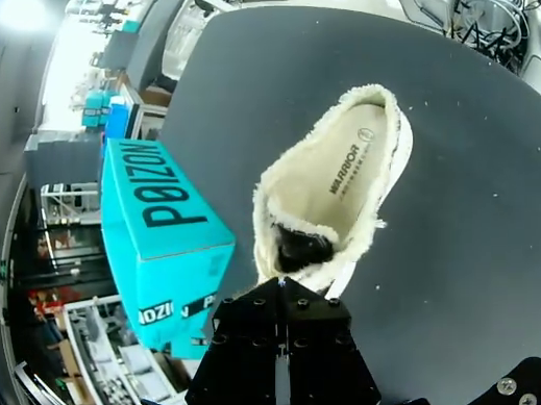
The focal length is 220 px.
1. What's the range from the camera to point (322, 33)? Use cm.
22.4 cm
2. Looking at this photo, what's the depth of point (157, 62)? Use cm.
81.1 cm
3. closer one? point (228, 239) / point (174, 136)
Point (228, 239)
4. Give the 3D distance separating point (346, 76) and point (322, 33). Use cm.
8.5 cm
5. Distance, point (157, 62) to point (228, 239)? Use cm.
101.2 cm
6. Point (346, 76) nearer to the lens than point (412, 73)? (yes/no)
No
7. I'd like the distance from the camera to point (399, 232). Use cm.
18.5 cm
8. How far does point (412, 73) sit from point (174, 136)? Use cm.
49.2 cm
